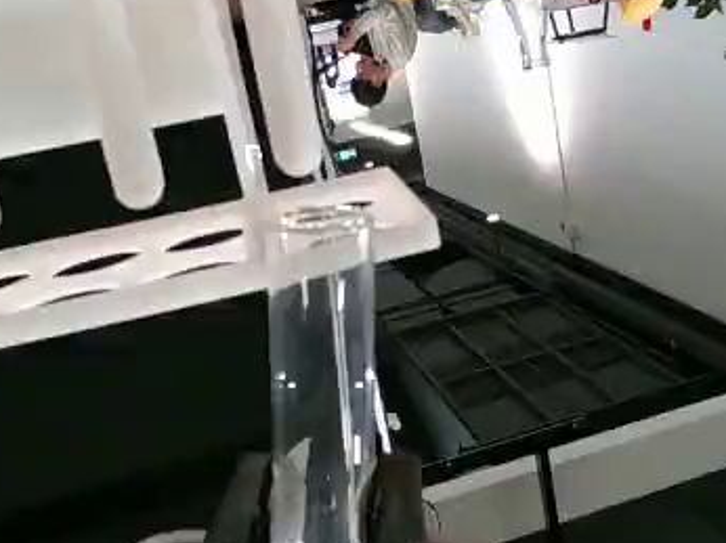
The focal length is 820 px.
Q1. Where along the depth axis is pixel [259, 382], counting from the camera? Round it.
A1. Pixel [259, 382] sits about 5 feet away.

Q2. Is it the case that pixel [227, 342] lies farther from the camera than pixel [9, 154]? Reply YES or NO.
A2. YES

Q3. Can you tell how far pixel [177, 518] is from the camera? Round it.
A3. The depth is 5 feet.

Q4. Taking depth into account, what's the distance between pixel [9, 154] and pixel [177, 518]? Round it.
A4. The distance is about 5 feet.

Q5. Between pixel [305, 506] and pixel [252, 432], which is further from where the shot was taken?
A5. Looks like pixel [252, 432].

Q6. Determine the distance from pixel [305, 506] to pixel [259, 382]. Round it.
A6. Around 4 feet.

